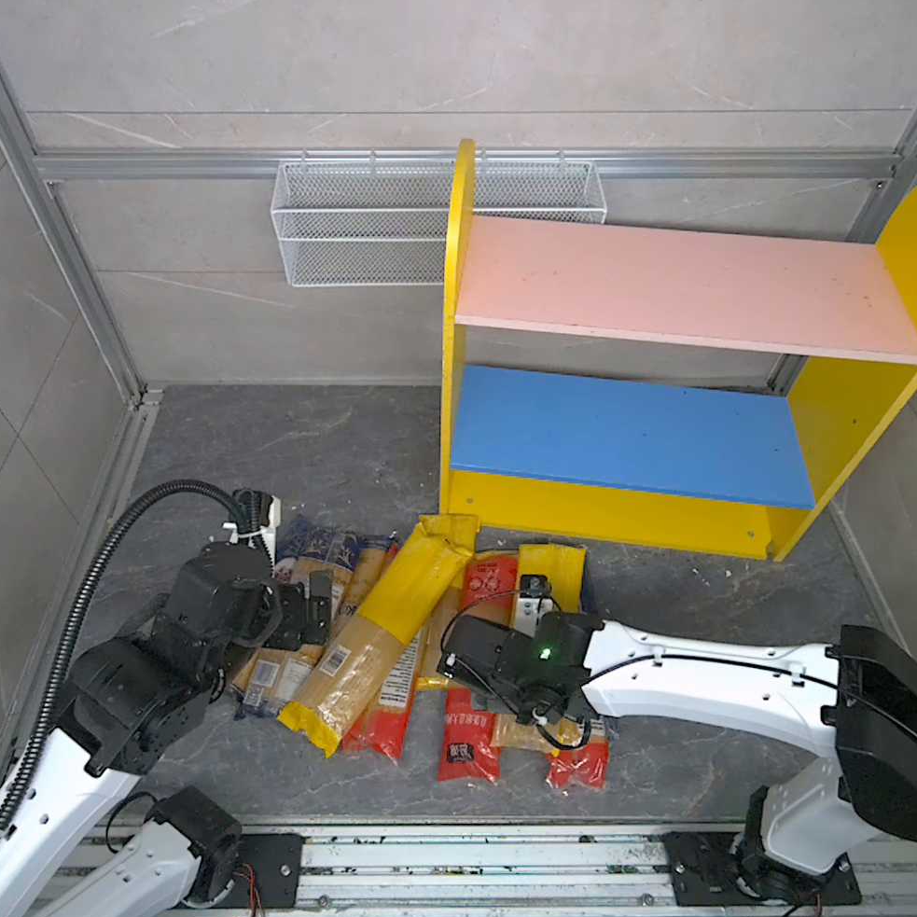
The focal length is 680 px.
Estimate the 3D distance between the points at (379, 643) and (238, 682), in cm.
18.8
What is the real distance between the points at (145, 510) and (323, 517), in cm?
57.9
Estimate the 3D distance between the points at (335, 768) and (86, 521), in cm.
59.0
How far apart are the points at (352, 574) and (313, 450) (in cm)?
27.3
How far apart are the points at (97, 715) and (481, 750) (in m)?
0.470
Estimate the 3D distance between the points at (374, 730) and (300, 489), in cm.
41.3
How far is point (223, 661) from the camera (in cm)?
52.2
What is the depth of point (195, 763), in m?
0.827
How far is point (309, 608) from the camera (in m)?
0.637
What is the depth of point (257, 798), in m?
0.803
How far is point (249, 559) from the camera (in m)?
0.523
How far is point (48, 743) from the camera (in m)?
0.444
